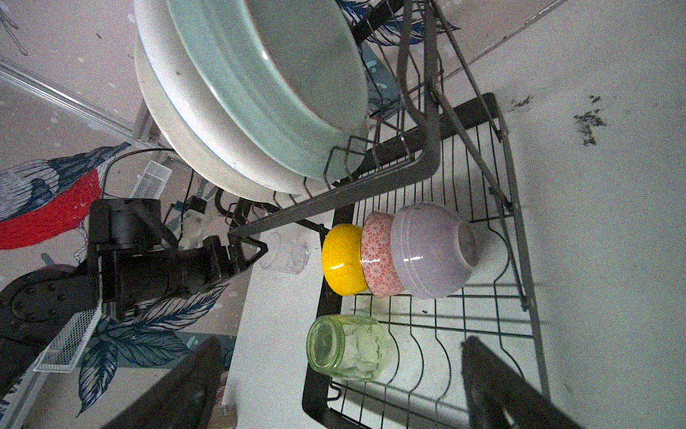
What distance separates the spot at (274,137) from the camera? about 150 mm
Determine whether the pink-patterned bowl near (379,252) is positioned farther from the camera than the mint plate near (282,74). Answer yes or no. yes
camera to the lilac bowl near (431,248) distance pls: about 255 mm
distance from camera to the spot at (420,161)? about 132 mm
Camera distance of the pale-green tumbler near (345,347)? about 294 mm
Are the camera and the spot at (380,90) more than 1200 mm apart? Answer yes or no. no
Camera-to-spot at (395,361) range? about 347 mm
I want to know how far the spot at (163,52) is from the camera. about 133 mm
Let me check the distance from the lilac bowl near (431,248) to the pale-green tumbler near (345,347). about 153 mm
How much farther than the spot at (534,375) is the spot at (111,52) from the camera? about 284 mm
